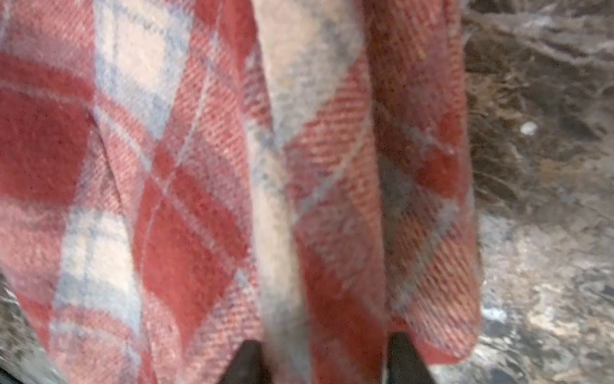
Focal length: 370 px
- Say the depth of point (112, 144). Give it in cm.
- 14.7 cm
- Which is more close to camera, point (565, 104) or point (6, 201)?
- point (565, 104)
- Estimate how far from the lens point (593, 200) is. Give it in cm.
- 10.6 cm
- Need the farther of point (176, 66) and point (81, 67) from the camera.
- point (81, 67)
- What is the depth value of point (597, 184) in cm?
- 10.4 cm
